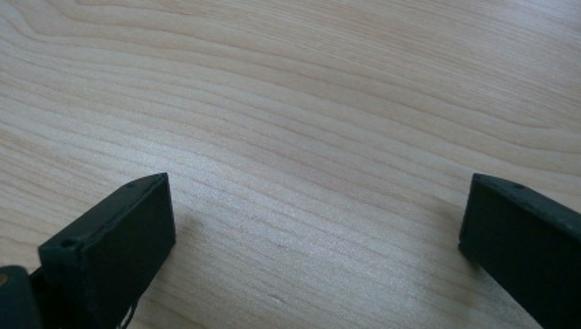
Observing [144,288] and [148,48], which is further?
[148,48]

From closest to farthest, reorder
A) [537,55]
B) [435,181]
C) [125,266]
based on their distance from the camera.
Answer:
1. [125,266]
2. [435,181]
3. [537,55]

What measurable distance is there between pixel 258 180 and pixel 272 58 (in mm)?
59

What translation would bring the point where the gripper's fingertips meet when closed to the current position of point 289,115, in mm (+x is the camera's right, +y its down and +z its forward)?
(-9, -26, 6)

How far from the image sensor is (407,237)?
9.7cm

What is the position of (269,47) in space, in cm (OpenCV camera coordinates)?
(-0.9, -5.3, 13.6)

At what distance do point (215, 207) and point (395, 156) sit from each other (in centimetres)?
6.7

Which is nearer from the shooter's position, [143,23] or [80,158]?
[80,158]

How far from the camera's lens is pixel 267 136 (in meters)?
0.114

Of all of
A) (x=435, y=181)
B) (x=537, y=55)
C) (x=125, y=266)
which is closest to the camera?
(x=125, y=266)

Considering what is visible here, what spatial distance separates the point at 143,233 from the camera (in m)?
0.067

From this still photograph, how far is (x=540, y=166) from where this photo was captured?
0.353 feet

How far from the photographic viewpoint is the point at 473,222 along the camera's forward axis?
0.079 m

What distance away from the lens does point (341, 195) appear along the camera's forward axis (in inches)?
4.08

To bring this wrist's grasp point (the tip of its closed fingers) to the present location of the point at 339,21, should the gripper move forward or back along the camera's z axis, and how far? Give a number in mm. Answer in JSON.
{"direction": "forward", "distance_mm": 31}

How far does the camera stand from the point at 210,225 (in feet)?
0.326

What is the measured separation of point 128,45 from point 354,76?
0.342ft

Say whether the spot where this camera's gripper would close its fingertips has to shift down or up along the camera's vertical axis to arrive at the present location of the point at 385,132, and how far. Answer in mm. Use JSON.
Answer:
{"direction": "up", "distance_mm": 19}

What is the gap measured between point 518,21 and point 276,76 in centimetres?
12.1

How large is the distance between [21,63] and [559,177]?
0.734ft

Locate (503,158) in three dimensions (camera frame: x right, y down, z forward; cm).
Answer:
(7.9, -0.2, 10.9)

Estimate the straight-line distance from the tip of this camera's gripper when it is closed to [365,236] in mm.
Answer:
28

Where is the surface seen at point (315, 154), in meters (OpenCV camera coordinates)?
(0.010, -0.004, 0.111)

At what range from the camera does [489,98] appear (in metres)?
0.122

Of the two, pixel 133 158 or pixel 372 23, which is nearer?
pixel 133 158

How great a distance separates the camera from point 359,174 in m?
0.107

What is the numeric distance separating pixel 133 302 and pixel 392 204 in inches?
3.16
